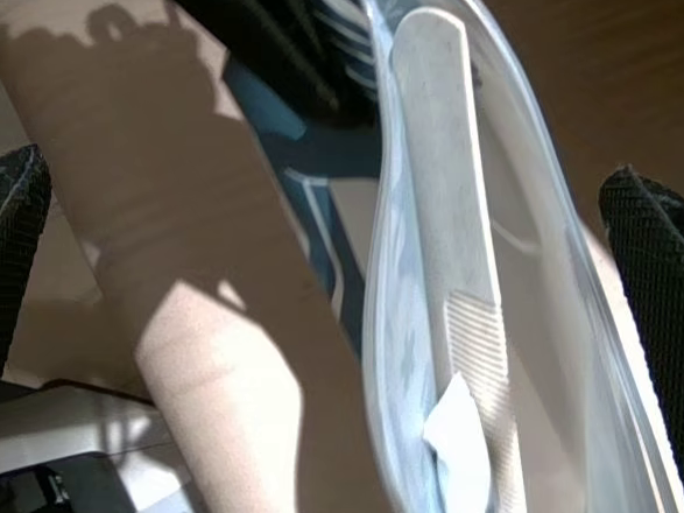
Q: Would you say the surface at (x=252, y=290) sits under 27 centimetres away from the camera?
A: No
Q: Find the distance between the surface at (x=218, y=442) and the surface at (x=33, y=16). Give it in cm. Tell me briefly.
A: Approximately 25.3 centimetres.
Q: Depth of the surface at (x=218, y=442) from the viewer (cm)? Tell me briefly.
A: Close to 32.1 centimetres.
Q: Estimate the camera's range to the surface at (x=51, y=142). Give it in cm. Tell me briefly.
A: Approximately 37.2 centimetres.
Q: how far the surface at (x=169, y=62) from the surface at (x=51, y=142)
Give it in cm. Tell me briefly.
A: Somewhere around 7.4 centimetres.
Q: The surface at (x=33, y=16) and the surface at (x=307, y=46): which one is nearer to the camera? Answer in a sentence.
A: The surface at (x=307, y=46) is nearer.
